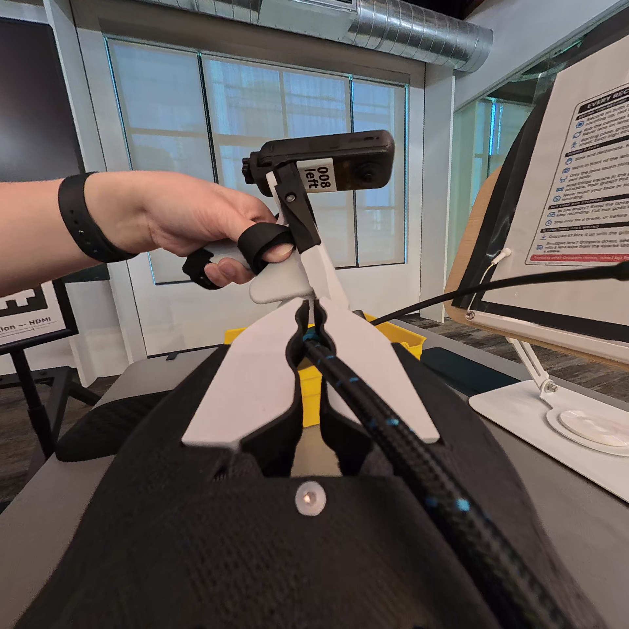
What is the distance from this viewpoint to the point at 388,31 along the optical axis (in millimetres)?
2183

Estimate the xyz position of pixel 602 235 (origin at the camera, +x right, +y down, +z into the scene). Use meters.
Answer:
(0.277, -0.076, 0.254)

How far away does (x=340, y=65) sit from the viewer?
2765 mm

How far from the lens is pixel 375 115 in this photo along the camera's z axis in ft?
10.034

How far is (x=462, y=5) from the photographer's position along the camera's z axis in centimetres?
267.0

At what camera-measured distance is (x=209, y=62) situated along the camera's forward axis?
8.020 ft

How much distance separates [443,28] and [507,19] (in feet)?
1.952

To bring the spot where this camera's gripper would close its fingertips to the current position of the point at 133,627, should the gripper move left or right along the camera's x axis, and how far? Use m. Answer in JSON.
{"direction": "left", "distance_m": 0.024}

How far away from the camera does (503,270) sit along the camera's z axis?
33.4 cm

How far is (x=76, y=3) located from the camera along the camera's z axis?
200.8cm

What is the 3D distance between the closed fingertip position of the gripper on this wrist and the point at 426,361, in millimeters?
467

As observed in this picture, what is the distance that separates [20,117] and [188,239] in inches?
58.35

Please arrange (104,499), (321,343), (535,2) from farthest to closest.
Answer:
(535,2)
(321,343)
(104,499)

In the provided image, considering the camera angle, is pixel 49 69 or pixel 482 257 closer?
pixel 482 257

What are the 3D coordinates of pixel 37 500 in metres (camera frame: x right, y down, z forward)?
(-0.292, 0.196, 0.278)

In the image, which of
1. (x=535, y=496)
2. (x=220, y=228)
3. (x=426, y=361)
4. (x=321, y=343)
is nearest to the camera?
(x=321, y=343)

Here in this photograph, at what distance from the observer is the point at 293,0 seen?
5.878 feet

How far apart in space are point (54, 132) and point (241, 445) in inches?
63.27

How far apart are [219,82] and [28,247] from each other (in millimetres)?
3236

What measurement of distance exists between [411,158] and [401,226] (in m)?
0.795

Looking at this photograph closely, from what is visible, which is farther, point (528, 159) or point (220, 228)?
point (528, 159)

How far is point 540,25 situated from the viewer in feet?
6.929

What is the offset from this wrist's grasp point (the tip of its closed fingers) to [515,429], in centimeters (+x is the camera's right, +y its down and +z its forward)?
(25.0, 14.9, 18.2)

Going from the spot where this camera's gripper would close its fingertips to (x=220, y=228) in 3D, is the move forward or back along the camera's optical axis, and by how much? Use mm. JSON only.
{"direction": "forward", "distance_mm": 38}

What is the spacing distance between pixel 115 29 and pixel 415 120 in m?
2.988

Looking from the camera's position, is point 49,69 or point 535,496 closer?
point 535,496

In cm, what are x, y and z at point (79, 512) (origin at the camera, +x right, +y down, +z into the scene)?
(-23.3, 19.6, 26.1)
